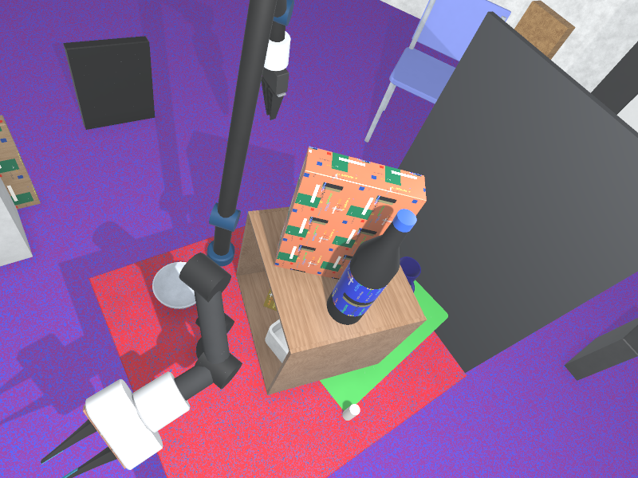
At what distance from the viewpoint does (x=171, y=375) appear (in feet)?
2.210

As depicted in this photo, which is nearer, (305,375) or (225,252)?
(305,375)

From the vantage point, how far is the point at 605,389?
206.4 centimetres

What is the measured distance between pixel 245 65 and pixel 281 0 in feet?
0.567

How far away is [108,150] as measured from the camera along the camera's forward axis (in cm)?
212.3

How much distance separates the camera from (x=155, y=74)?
2529 mm

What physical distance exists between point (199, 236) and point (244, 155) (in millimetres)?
1177

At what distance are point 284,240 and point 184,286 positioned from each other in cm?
42.8

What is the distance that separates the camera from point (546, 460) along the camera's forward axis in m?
1.786

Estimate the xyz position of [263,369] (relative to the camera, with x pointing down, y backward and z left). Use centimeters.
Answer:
(31.1, -101.2, 13.2)

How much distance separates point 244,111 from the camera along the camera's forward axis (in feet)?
2.628

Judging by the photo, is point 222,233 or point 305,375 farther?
point 222,233

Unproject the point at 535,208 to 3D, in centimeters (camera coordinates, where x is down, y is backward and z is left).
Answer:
(-8.2, -113.3, -57.9)

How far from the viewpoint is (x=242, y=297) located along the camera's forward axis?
3.620 feet

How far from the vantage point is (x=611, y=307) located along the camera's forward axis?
7.833 ft

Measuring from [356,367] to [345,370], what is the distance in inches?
1.11

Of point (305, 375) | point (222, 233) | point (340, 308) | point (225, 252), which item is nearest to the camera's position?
point (340, 308)

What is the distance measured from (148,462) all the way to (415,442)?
998 mm

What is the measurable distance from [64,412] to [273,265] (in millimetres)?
1117

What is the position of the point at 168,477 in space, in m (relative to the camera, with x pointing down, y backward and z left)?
(0.480, -0.851, 0.302)

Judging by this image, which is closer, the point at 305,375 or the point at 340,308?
the point at 340,308

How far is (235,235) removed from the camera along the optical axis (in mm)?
1216

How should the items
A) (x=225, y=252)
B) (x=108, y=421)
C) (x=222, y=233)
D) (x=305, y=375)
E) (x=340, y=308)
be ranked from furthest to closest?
(x=225, y=252) → (x=222, y=233) → (x=305, y=375) → (x=340, y=308) → (x=108, y=421)
